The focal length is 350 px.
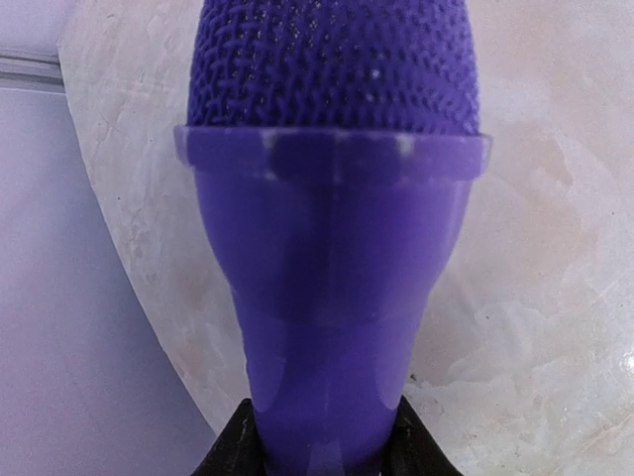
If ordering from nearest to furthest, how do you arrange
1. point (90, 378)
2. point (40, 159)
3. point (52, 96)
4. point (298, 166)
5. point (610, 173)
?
1. point (298, 166)
2. point (610, 173)
3. point (90, 378)
4. point (40, 159)
5. point (52, 96)

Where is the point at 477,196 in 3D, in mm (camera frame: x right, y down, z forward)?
(45, -12, 92)

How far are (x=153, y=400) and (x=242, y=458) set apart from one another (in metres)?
0.162

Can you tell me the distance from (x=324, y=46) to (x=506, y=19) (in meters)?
0.076

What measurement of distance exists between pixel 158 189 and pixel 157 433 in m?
0.145

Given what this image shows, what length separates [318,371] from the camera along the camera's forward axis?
59mm

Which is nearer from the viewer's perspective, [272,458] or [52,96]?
[272,458]

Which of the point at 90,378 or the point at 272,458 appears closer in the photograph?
the point at 272,458

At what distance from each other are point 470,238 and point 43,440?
0.735ft

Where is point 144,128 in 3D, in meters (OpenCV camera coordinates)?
(-0.095, -0.060, 0.170)

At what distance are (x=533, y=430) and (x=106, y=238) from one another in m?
0.288

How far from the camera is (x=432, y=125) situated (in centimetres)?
4.9

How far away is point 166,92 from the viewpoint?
0.516 ft

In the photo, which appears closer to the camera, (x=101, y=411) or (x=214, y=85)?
(x=214, y=85)

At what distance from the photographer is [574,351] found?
80mm

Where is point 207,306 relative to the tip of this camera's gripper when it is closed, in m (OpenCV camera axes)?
(-0.052, -0.019, 0.060)

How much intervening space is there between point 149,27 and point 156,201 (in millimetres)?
107

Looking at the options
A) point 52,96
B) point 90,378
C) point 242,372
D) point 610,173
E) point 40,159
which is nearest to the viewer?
point 610,173

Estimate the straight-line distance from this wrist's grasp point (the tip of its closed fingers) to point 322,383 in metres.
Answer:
0.042

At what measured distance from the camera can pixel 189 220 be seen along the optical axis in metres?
0.154

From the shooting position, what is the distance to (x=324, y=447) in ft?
0.217

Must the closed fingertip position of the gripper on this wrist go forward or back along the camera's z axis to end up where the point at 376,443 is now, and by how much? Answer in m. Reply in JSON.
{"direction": "back", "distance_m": 0.025}

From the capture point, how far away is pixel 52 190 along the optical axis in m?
0.227

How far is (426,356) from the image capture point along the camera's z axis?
0.341 feet

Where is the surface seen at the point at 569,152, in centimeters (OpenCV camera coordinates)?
(6.9, -2.4, 7.7)

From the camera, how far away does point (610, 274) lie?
0.241 feet

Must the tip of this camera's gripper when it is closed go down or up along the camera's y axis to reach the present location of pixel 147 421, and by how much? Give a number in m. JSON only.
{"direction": "down", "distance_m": 0.061}
